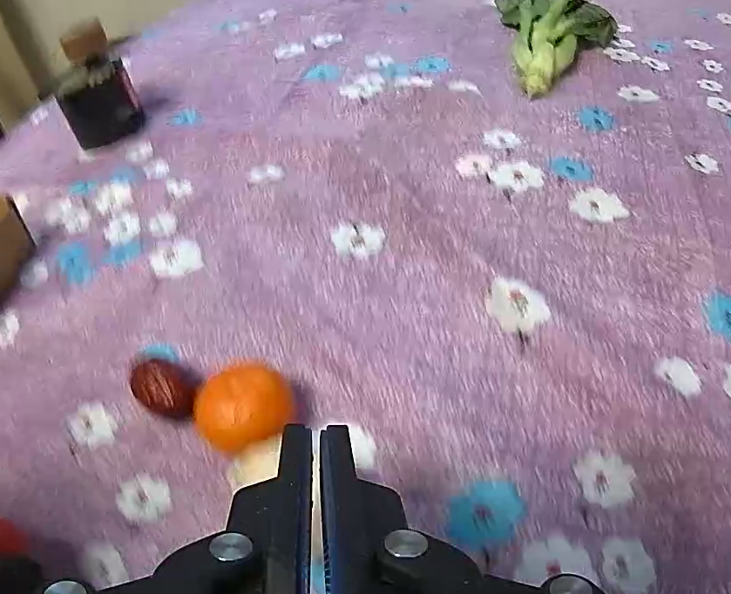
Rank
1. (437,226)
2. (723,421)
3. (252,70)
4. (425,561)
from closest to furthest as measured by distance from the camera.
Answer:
(425,561), (723,421), (437,226), (252,70)

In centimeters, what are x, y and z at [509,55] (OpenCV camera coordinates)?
(10.6, -17.2, 34.9)

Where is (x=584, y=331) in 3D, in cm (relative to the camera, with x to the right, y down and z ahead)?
(8.2, 1.3, 18.8)

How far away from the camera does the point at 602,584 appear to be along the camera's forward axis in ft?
0.427

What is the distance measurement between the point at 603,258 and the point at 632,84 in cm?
17.3

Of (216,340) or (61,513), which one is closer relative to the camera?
(61,513)

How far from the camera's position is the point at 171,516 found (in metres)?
0.163

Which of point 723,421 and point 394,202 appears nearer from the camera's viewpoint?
point 723,421

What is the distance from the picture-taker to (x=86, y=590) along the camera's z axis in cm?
6.2

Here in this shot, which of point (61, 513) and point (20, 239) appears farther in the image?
point (20, 239)

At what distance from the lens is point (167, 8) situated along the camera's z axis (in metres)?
1.381

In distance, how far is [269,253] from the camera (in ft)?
0.792

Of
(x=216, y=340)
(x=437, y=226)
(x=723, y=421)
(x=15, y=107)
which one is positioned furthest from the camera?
(x=15, y=107)

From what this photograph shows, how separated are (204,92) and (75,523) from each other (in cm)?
32.3

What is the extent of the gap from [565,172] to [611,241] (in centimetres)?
5.1

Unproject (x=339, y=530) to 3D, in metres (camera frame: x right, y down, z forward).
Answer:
(-0.004, 0.040, 0.087)

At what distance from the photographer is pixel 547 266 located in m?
0.213

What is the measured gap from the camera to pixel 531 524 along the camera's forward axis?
14.7 cm

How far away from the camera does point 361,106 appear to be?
32.1 cm

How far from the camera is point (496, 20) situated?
0.397 m

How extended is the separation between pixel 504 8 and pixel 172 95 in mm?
286

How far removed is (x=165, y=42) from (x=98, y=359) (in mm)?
402

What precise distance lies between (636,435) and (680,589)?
0.054 m
